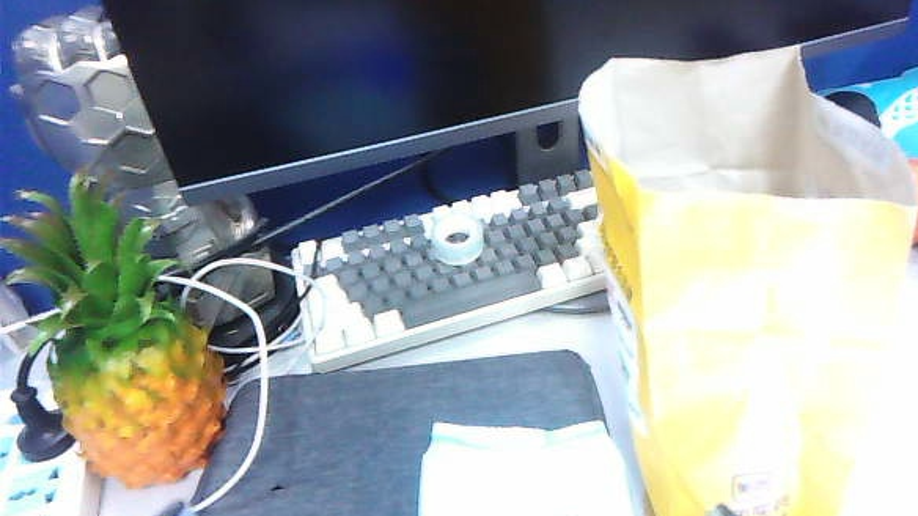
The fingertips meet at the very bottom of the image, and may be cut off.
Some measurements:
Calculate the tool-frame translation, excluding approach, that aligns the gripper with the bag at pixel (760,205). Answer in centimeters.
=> Right by 9.8 cm and down by 4.2 cm
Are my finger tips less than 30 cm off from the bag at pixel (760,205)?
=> Yes
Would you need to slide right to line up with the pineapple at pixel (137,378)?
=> No
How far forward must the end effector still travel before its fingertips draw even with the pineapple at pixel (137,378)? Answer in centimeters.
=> 28.1 cm
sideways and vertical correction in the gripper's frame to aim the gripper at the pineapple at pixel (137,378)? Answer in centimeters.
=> Left by 23.1 cm and down by 22.2 cm
